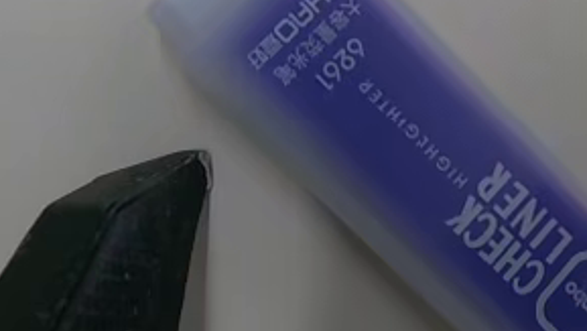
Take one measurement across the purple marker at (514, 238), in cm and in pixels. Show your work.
Physical span ~ 2.4 cm
Endpoints: (439, 312), (570, 184)
Apparent span = sqrt((570 - 439)**2 + (312 - 184)**2) = 183 px
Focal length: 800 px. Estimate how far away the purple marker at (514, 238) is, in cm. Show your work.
Depth = focal length * physical span / apparent span = 800 * 2.4 / 183 = 10.5 cm
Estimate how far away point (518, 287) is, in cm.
10.1
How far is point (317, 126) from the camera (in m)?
0.10
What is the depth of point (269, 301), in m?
0.11
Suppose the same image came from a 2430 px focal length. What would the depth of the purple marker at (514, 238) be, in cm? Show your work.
Depth = focal length * physical span / apparent span = 2430 * 2.4 / 183 = 31.9 cm
